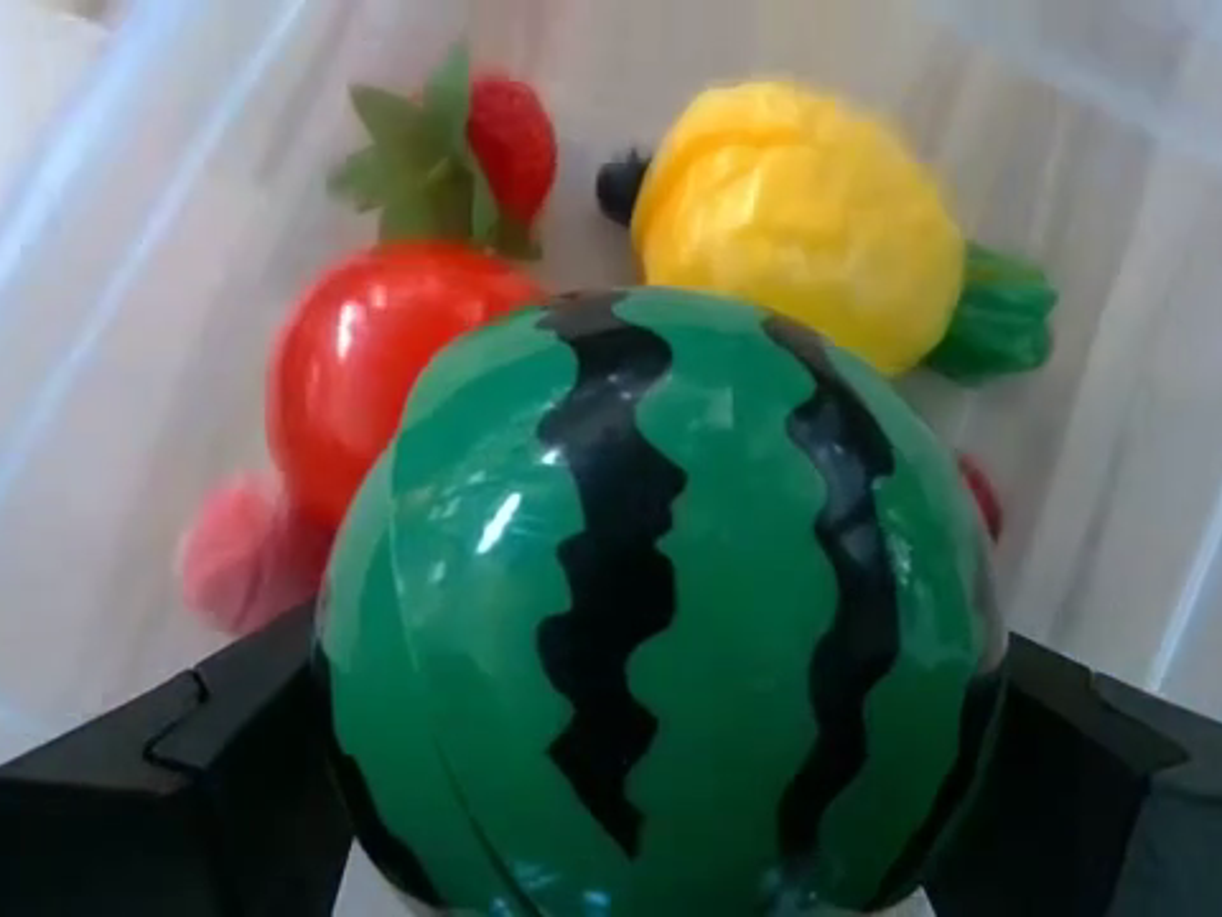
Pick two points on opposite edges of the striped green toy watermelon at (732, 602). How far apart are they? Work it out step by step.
Actual span ≈ 5.8 cm
Endpoints: (322, 602), (996, 602)
Apparent span = 996 − 322 = 674 px
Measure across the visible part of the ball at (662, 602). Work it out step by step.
Actual span ≈ 5.6 cm
Endpoints: (324, 602), (991, 602)
Apparent span = 991 − 324 = 667 px
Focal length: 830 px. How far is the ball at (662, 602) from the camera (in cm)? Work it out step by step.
Depth = focal length × actual span ÷ apparent span = 830 × 5.6 ÷ 667 = 7.0 cm
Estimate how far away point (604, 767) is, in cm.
6.2
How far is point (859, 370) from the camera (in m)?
0.074
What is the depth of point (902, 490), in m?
0.066
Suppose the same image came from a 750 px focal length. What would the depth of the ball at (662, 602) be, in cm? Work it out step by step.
Depth = focal length × actual span ÷ apparent span = 750 × 5.6 ÷ 667 = 6.3 cm
